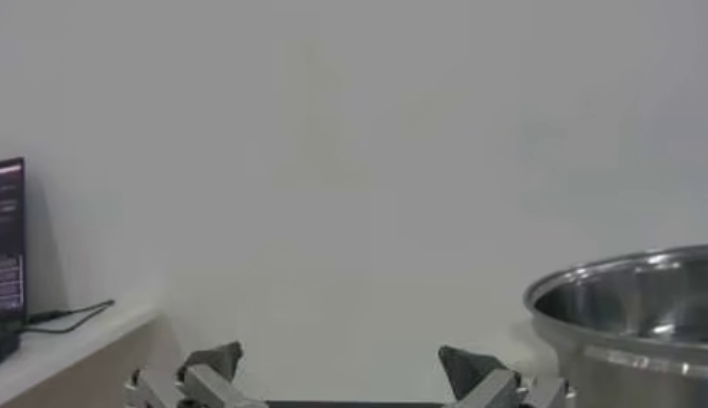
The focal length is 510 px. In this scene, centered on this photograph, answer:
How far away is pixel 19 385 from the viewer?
46.9cm

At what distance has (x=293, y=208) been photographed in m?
0.726

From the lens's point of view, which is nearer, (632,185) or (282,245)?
(632,185)

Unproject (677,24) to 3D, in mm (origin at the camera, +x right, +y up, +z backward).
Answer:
(385, 213, -638)

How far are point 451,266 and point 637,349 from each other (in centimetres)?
41.2

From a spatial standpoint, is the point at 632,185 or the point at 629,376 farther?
the point at 632,185

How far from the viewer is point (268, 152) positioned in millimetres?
730

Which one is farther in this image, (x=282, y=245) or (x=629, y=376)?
(x=282, y=245)

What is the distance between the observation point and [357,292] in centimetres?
71.3

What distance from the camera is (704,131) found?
640 millimetres

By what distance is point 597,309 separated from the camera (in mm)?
479

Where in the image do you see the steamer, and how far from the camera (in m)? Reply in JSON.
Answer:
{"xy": [683, 352], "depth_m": 0.262}

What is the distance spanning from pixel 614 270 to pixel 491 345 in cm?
24.3

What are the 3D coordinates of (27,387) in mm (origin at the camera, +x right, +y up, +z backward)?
(-325, -181, -475)

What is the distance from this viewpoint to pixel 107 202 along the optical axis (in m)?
0.777

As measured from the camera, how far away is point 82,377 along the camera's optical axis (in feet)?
2.493

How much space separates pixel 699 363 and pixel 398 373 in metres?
0.487

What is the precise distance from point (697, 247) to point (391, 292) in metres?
0.357
